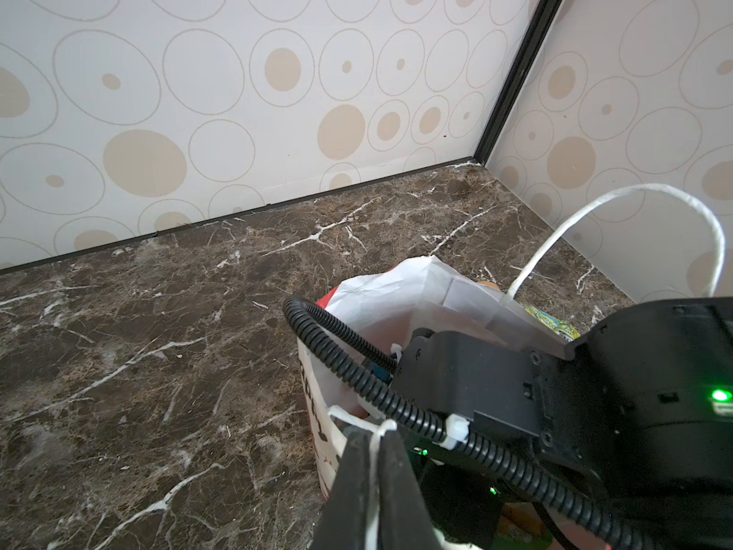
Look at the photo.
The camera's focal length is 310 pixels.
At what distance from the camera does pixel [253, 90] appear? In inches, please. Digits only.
19

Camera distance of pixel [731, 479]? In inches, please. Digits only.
4

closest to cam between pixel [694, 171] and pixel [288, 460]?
pixel [288, 460]

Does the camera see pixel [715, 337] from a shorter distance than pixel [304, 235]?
yes

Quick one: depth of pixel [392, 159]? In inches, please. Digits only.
29

